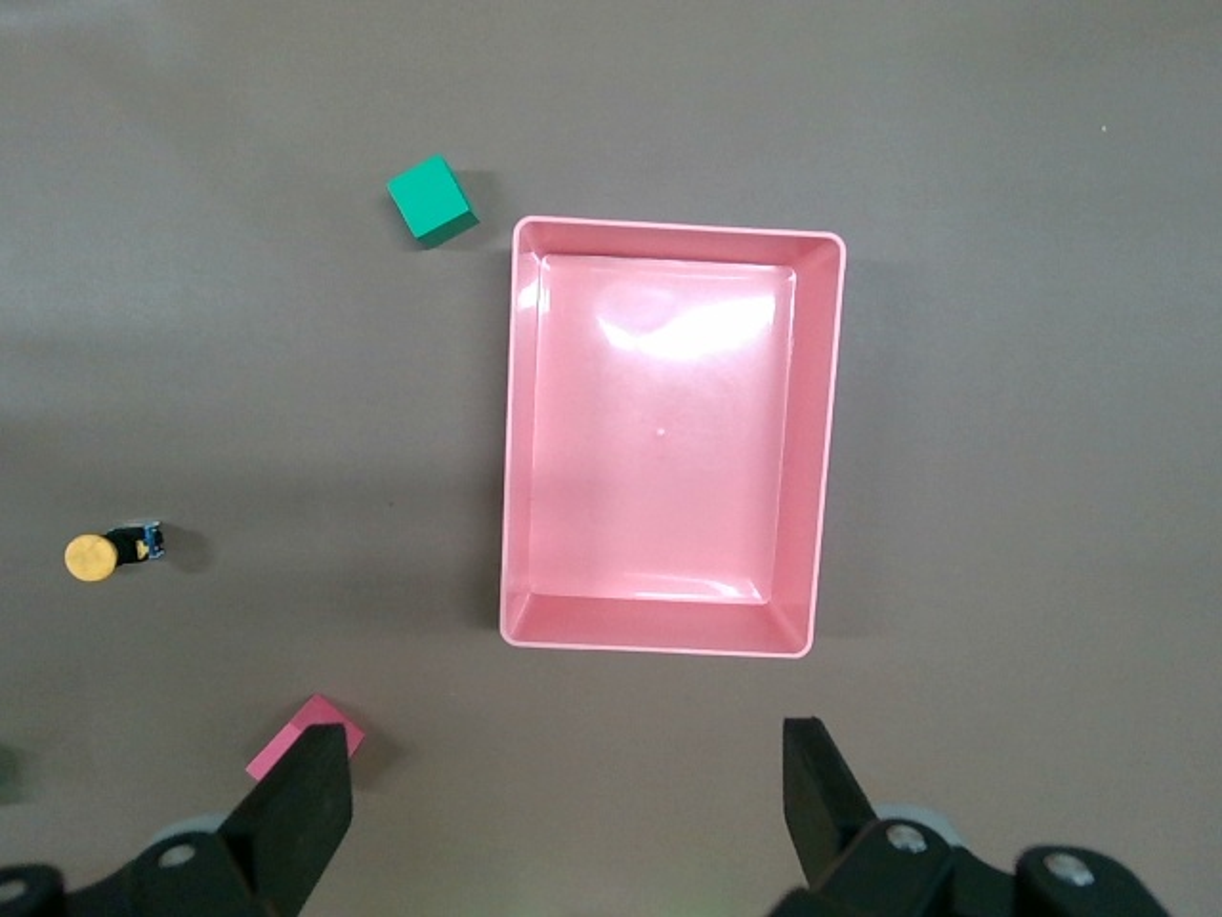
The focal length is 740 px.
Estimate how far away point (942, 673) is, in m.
0.677
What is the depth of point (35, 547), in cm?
65.8
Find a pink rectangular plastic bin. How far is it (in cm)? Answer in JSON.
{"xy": [673, 348], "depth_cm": 63.8}
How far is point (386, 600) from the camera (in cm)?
66.6
